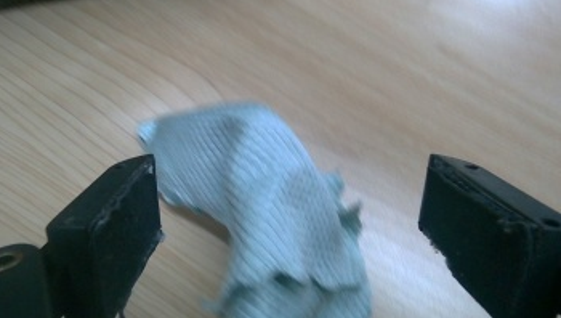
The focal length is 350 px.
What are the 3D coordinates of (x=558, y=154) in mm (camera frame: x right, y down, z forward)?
(144, -2, 188)

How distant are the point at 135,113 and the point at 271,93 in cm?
7.5

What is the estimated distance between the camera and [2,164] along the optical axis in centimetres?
16.9

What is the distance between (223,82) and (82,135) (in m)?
0.08

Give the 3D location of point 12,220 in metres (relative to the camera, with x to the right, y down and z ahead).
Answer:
(-0.129, 0.030, 0.159)

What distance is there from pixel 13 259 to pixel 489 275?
9.2cm

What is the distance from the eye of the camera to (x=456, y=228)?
8.4 centimetres

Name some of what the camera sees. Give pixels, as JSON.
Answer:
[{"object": "cloth", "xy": [273, 195]}]

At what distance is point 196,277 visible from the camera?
0.16 meters

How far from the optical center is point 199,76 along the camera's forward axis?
19.4 centimetres

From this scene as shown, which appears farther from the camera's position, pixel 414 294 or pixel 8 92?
pixel 8 92

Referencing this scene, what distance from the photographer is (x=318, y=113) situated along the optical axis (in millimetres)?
190

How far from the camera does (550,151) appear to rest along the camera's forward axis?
189mm

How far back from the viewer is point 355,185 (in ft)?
0.58

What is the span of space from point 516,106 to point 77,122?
0.24 m

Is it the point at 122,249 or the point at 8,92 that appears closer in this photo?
the point at 122,249

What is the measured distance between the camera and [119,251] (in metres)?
0.07

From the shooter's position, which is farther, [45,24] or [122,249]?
[45,24]
